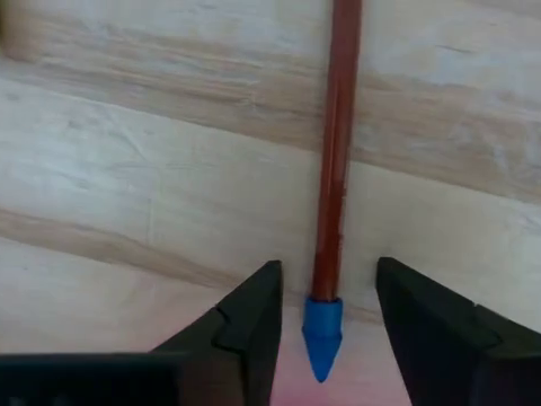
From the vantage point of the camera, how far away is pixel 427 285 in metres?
0.08

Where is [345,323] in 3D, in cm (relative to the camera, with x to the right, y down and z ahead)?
(1.9, 3.0, 9.0)

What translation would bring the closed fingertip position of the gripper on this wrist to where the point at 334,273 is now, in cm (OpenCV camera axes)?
(-0.2, -0.3, -2.1)

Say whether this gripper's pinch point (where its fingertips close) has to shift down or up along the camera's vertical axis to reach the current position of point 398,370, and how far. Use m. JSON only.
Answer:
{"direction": "down", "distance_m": 0.023}

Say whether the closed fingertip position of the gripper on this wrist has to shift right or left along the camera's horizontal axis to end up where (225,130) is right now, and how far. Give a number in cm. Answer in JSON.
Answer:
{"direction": "left", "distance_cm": 2.8}

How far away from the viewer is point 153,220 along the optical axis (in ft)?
0.30

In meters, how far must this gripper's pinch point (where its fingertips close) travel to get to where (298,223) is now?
0.03

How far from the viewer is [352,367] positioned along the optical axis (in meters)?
0.09

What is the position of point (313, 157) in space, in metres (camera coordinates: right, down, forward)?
(0.010, -0.010, 0.084)

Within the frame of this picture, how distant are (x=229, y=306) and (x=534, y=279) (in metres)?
0.07

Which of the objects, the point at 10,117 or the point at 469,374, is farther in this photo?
the point at 10,117

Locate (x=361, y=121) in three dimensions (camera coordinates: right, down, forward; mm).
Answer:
(20, -18, 81)

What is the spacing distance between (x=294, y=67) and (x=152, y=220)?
50 mm

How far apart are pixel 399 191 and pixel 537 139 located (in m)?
0.03

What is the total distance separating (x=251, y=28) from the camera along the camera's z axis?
0.261 ft

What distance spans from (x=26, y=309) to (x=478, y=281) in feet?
0.39

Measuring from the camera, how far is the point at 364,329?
9.0 cm

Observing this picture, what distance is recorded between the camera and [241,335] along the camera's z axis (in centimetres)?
6.4

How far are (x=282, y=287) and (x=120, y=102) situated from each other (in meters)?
0.06

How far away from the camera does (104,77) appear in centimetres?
8.6

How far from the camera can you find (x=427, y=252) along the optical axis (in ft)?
0.28

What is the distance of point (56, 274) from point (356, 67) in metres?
0.09

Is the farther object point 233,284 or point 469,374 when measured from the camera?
point 233,284

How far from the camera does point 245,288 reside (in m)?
0.09
